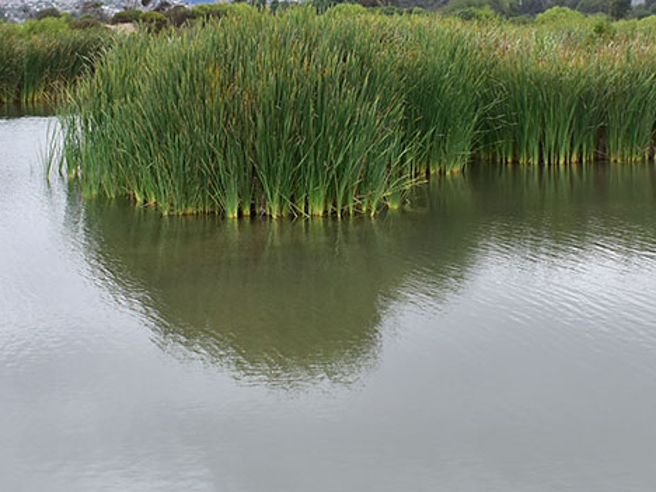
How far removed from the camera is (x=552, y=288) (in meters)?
6.30

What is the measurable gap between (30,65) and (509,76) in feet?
38.8

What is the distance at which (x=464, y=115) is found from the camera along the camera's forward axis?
10.3 metres

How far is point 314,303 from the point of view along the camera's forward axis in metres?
6.04

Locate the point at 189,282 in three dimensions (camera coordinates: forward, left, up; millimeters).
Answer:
(6516, 764, -200)

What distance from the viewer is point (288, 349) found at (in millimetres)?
5258

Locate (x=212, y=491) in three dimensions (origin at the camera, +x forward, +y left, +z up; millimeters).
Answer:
(3696, 358, -758)

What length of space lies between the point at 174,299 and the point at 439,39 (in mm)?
5132

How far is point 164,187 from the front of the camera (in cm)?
856

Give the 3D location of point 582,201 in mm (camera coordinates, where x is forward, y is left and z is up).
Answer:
(9107, -1991, 351)

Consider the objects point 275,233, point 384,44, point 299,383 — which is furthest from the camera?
point 384,44

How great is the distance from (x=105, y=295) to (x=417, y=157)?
450 cm

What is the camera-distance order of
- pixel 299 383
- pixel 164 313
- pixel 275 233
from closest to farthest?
pixel 299 383 → pixel 164 313 → pixel 275 233

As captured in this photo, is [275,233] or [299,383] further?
[275,233]

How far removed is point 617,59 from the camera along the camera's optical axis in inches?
451

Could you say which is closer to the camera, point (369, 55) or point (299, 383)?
point (299, 383)

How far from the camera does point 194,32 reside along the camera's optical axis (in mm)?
9536

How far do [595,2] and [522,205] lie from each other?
4764cm

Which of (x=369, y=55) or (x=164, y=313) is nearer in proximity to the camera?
(x=164, y=313)

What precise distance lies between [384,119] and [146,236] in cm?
215

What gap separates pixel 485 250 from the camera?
7.29m

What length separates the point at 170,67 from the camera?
28.1 feet

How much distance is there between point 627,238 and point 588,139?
12.3ft
